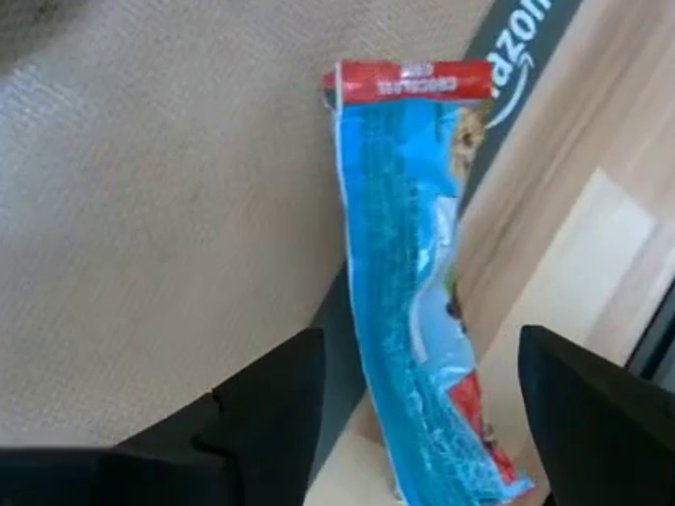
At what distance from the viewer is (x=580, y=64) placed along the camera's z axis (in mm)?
163

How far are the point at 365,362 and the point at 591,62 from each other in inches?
4.76

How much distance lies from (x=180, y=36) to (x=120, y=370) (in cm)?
8.5

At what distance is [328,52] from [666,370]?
165mm

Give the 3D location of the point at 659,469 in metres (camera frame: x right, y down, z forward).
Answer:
(0.038, 0.026, 0.058)

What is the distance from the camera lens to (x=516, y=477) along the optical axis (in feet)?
0.443

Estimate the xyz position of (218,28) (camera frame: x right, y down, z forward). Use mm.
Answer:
(-29, -55, 133)

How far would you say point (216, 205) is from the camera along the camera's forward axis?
0.140 meters

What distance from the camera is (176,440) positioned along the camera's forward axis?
2.49 inches

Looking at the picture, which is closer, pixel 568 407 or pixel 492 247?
pixel 568 407

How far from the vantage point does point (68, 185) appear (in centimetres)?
13.1

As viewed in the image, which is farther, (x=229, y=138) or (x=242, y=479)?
(x=229, y=138)

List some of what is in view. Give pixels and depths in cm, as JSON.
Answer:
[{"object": "blue bar", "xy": [414, 289], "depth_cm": 12.6}]

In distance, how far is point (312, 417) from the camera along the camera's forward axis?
0.093 m

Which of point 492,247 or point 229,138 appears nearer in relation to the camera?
point 229,138

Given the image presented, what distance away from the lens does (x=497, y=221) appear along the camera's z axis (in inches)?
6.35

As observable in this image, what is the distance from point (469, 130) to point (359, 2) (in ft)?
0.155

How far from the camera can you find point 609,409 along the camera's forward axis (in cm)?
6.9
